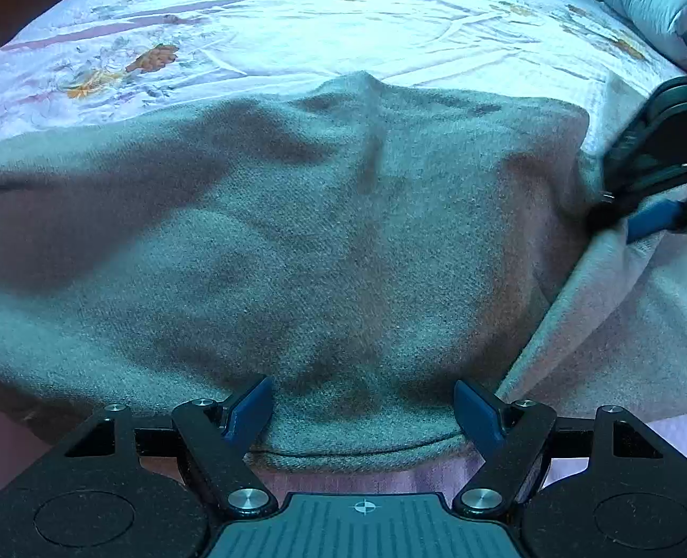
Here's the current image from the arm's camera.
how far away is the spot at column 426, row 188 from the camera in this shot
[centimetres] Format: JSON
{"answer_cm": 20.1}
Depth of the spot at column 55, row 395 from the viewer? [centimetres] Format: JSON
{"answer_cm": 11.8}
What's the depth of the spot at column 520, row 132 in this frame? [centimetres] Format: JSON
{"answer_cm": 19.7}
